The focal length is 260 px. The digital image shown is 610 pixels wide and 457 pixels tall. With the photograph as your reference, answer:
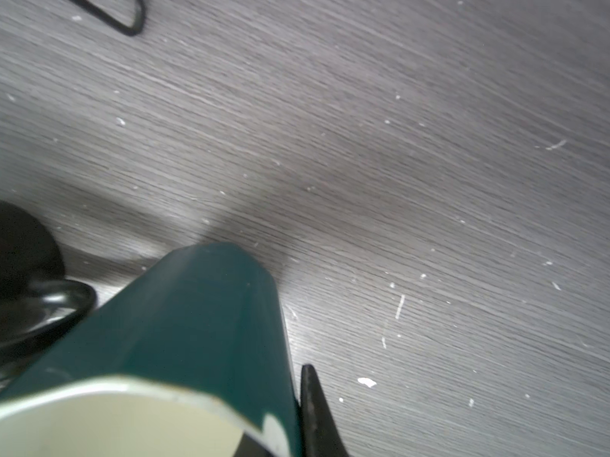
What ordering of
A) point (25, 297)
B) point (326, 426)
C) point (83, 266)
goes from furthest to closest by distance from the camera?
point (83, 266) → point (25, 297) → point (326, 426)

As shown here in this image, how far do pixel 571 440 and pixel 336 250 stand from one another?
9.06 inches

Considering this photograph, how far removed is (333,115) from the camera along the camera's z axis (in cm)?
15.2

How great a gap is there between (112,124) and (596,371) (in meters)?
0.358

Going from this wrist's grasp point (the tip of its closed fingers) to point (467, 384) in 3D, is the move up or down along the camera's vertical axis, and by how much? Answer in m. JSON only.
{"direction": "down", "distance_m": 0.053}

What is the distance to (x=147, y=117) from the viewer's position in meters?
0.142

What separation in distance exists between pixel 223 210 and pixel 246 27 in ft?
0.313

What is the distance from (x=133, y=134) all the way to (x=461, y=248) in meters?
0.212

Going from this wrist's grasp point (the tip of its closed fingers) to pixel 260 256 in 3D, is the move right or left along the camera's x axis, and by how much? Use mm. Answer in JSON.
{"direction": "left", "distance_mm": 29}

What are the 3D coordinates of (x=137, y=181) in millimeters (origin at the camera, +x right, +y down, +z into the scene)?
(-99, -26, 147)

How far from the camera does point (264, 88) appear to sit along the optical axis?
5.73 inches

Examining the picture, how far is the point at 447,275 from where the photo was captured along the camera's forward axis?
6.87 inches

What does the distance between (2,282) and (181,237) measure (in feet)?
0.276

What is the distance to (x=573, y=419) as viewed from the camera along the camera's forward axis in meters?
0.200

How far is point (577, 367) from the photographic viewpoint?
194 mm

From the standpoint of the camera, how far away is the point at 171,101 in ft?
0.466

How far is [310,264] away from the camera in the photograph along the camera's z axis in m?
0.165

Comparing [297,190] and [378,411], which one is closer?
[297,190]

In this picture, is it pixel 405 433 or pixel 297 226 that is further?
pixel 405 433

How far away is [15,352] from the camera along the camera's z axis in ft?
0.308

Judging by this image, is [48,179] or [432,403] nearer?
[48,179]

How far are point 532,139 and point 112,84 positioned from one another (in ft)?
0.816

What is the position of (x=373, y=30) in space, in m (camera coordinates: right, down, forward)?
(0.038, -0.104, 0.147)

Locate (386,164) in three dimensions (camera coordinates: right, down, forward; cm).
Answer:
(4.9, -3.6, 15.9)

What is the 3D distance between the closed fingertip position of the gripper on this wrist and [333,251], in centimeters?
8.3

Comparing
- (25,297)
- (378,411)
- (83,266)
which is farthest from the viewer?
(378,411)

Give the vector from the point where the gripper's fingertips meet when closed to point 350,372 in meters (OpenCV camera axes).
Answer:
(0.031, 0.042, 0.086)
